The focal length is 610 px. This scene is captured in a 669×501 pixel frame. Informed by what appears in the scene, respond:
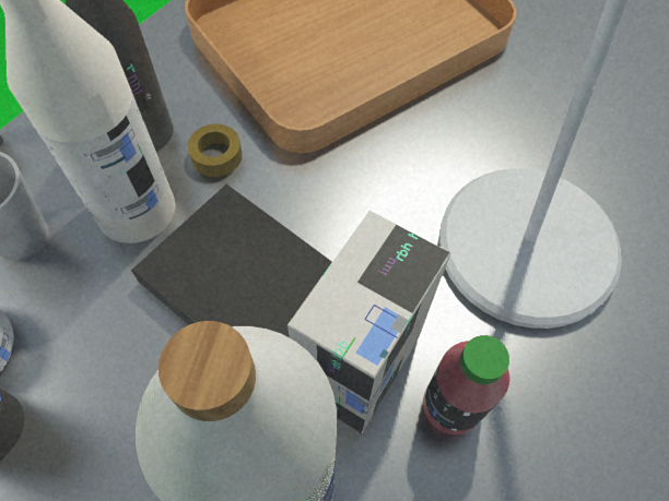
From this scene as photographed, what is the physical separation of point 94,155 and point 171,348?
0.307 meters

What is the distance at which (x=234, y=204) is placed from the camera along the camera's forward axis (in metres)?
0.565

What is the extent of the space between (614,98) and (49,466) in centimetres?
65.4

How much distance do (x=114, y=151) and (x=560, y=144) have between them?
343 mm

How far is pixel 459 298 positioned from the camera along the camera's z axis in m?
0.550

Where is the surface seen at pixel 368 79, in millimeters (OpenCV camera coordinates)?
(38, -189, 672)

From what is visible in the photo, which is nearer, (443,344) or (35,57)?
(35,57)

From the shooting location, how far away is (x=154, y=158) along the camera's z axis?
1.716ft

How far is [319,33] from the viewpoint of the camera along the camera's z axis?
2.315ft

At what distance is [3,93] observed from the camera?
5.880 ft

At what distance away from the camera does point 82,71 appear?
0.405 metres

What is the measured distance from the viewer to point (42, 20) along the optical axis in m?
0.378

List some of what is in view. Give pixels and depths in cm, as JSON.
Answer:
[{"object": "box", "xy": [233, 266], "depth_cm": 53.4}, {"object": "bottle", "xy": [467, 384], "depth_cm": 40.8}]

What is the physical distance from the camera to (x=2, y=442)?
468mm

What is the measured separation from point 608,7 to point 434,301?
27.0 centimetres

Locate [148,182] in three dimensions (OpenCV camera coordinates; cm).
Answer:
(-15.9, -5.8, 52.1)

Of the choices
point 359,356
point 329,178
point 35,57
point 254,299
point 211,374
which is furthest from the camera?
point 329,178
